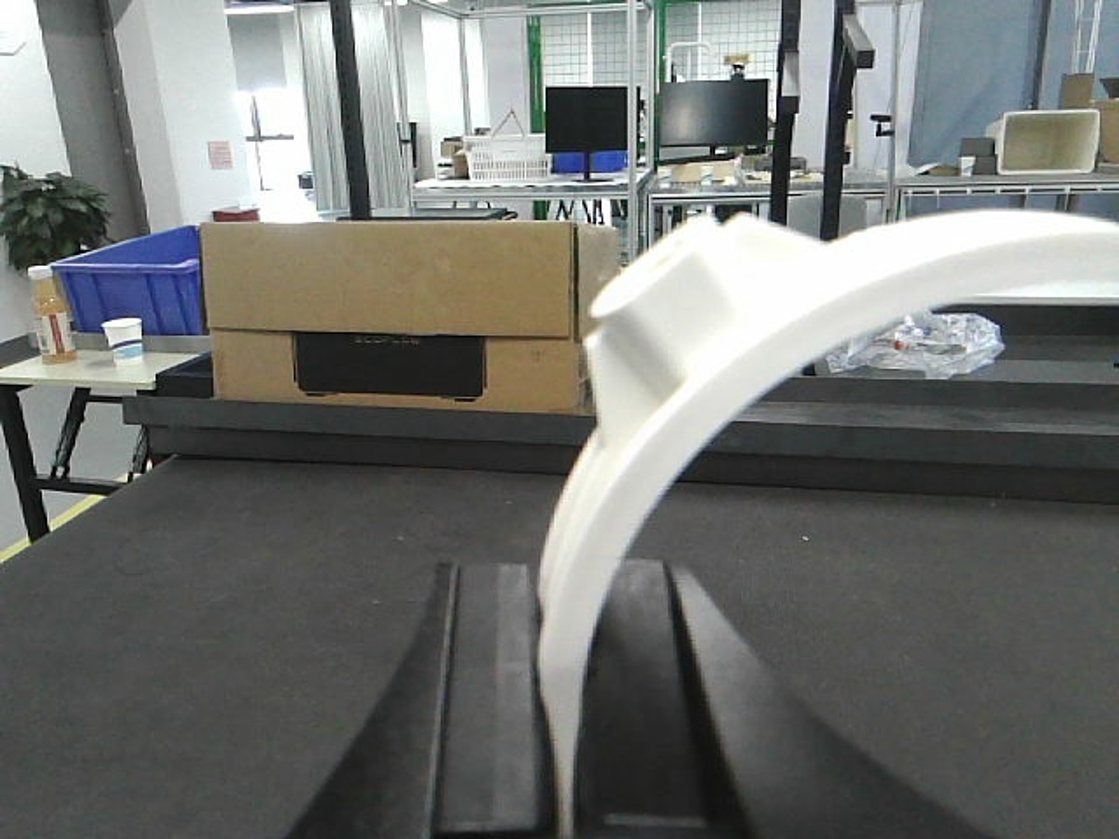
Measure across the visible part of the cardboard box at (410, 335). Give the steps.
Real size ≈ 21.6 cm
Opposite edges: (410, 222), (410, 406)
Apparent size = 406 - 222 = 184 px
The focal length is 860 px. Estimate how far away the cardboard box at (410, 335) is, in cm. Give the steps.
Depth = focal length × real size / apparent size = 860 × 21.6 / 184 = 101.0 cm
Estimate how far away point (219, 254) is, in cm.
103.2
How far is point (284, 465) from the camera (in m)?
1.067
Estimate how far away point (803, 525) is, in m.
0.862
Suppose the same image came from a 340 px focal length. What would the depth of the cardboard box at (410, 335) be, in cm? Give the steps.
Depth = focal length × real size / apparent size = 340 × 21.6 / 184 = 39.9 cm
